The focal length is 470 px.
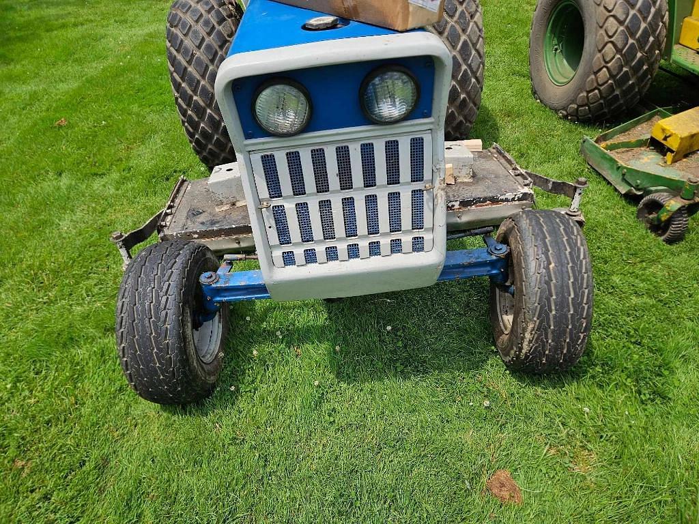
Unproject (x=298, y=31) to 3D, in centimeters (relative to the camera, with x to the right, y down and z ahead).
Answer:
(-21, -94, 193)

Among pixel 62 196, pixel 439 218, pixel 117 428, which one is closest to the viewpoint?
pixel 439 218

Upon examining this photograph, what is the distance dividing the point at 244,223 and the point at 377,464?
1691 mm

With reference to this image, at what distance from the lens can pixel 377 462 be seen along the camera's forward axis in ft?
7.81

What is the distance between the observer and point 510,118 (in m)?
4.95

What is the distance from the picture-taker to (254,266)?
3.52m

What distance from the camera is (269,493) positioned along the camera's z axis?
2.31 metres

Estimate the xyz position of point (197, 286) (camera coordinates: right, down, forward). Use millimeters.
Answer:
(-822, 131, 2564)

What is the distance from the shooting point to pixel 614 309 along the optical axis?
116 inches

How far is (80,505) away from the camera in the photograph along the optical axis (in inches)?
92.0

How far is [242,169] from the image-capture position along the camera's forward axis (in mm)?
1920

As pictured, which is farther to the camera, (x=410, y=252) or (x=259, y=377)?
(x=259, y=377)

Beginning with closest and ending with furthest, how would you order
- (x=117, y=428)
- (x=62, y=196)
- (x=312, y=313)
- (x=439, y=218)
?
(x=439, y=218)
(x=117, y=428)
(x=312, y=313)
(x=62, y=196)

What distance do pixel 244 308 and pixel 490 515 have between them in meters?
1.94

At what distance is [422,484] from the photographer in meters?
2.29

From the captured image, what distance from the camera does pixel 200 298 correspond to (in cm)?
264

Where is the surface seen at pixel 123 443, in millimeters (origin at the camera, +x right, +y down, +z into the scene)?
(-1220, 984, 2562)

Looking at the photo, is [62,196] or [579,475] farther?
[62,196]

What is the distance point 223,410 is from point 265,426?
0.87 ft

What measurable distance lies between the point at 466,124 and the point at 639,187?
1.37 metres

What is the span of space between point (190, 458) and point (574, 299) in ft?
6.78

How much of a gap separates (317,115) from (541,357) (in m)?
1.57

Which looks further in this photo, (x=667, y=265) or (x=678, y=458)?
(x=667, y=265)
